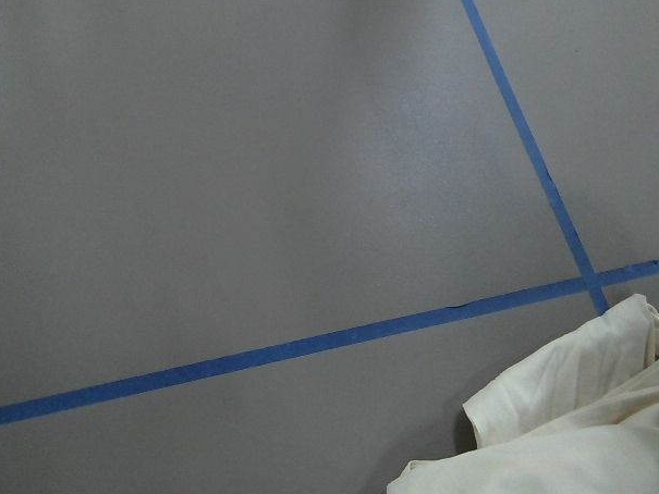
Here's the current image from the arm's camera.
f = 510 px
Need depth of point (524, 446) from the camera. 28.9cm.
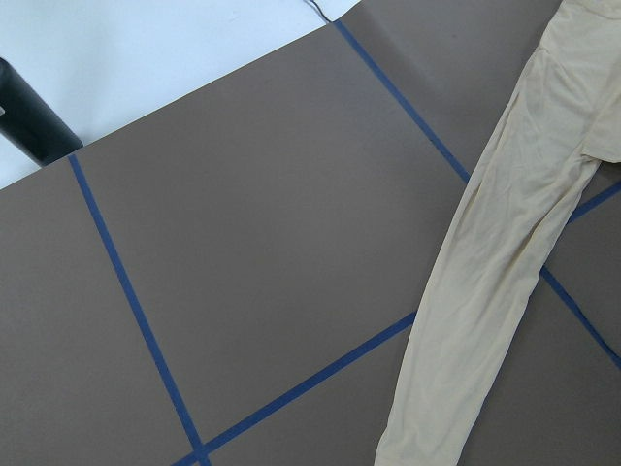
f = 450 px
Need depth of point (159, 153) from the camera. 57.7cm.
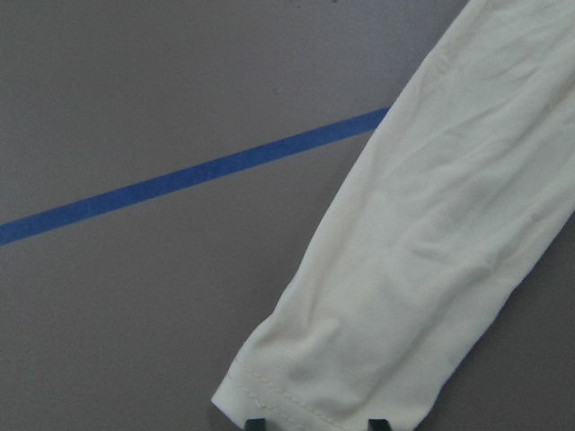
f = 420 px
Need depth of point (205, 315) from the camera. 17.9cm.
